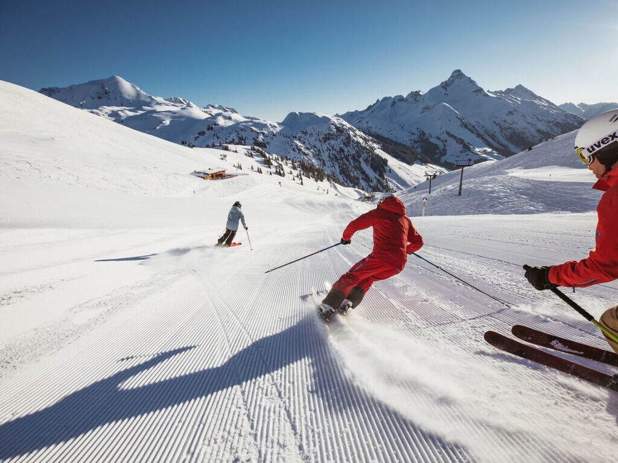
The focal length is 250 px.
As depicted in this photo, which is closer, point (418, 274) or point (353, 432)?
point (353, 432)

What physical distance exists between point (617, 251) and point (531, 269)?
26.0 inches

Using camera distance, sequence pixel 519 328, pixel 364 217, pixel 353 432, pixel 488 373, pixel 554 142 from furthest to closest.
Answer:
pixel 554 142 > pixel 364 217 > pixel 519 328 > pixel 488 373 > pixel 353 432

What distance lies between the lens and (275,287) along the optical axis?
4660 mm

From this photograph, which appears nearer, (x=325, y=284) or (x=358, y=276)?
(x=358, y=276)

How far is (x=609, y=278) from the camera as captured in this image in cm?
183

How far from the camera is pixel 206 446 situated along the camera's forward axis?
1707 mm

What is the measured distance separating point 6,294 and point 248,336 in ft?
14.8

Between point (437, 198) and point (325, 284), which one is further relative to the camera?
point (437, 198)

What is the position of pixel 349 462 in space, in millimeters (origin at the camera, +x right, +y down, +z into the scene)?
(257, 1480, 1589)

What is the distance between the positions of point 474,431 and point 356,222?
2.74 meters

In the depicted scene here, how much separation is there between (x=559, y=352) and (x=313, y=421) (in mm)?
2595

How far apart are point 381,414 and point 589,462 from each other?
49.0 inches

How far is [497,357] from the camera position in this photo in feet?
8.15

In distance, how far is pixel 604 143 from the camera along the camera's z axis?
6.63 ft

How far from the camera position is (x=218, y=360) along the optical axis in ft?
8.53

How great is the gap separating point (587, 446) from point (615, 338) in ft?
3.15

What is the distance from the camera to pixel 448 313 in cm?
340

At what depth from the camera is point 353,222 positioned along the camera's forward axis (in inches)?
156

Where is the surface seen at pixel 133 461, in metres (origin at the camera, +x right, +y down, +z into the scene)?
(-1.14, 1.50, 1.62)

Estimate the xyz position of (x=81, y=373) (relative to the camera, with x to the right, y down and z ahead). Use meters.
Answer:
(-2.25, 1.41, 2.46)

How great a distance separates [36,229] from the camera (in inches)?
320

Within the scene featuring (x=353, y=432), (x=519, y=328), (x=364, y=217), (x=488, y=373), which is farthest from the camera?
(x=364, y=217)
